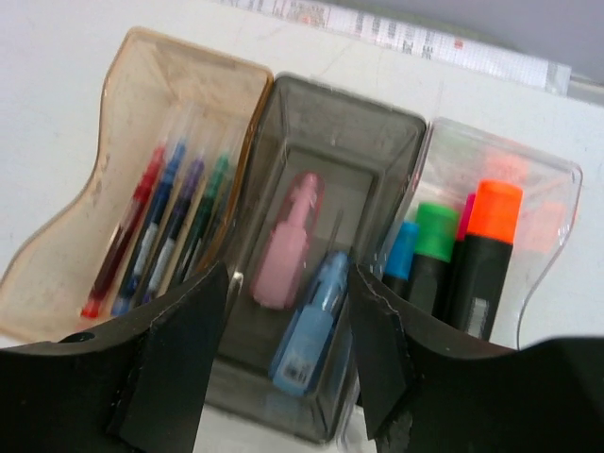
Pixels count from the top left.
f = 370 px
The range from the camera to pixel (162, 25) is 265 mm.
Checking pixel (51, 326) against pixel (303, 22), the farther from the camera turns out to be pixel (303, 22).
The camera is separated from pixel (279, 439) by 211 mm.
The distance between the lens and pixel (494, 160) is 198 mm.
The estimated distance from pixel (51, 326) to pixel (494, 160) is 244 mm.
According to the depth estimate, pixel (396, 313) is 92 mm from the camera.
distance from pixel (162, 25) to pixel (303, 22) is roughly 104 mm
